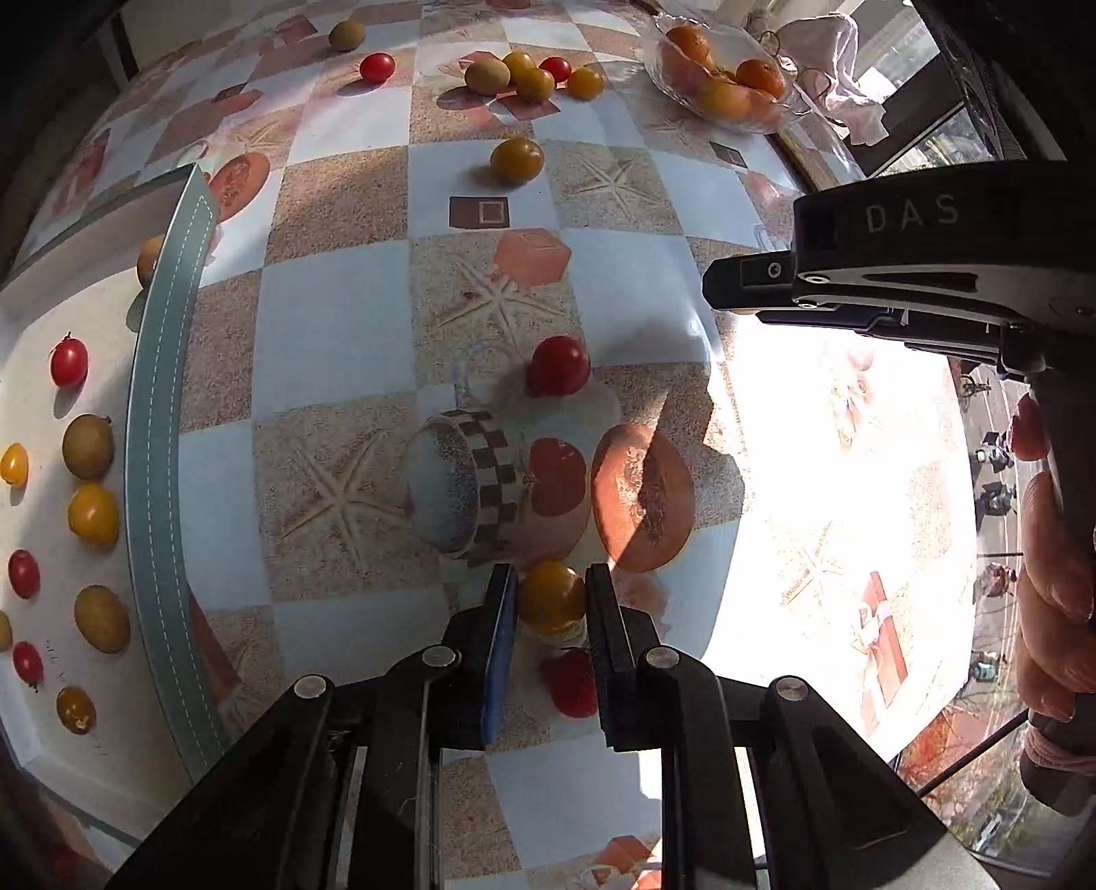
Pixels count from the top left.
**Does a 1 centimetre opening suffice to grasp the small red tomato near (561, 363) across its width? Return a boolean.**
false

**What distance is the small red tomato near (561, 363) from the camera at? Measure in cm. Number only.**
13.5

